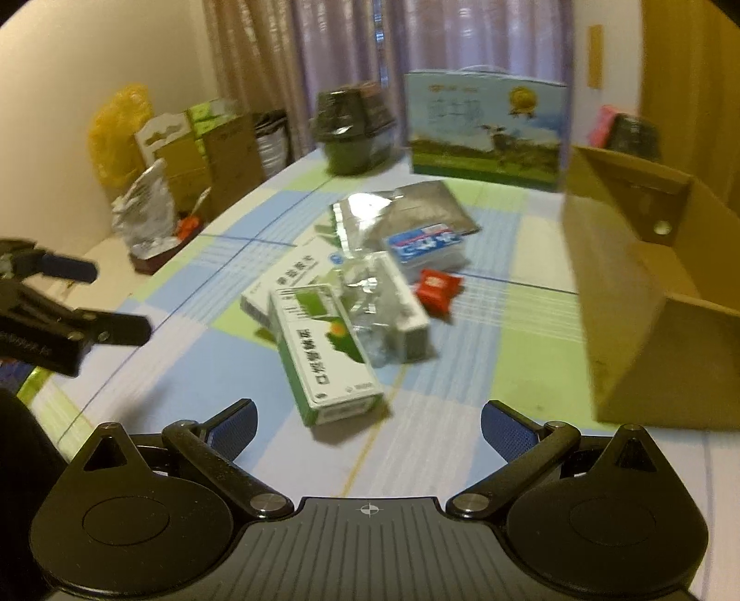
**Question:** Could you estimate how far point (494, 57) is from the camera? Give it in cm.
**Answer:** about 105.2 cm

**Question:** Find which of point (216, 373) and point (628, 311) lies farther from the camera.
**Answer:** point (216, 373)

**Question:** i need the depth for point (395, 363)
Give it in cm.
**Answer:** about 29.7 cm

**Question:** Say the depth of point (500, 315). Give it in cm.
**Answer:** about 32.7 cm

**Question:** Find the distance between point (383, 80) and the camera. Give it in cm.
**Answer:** about 127.7 cm

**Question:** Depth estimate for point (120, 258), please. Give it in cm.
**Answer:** about 114.1 cm

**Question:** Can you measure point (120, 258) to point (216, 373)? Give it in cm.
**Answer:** about 124.8 cm

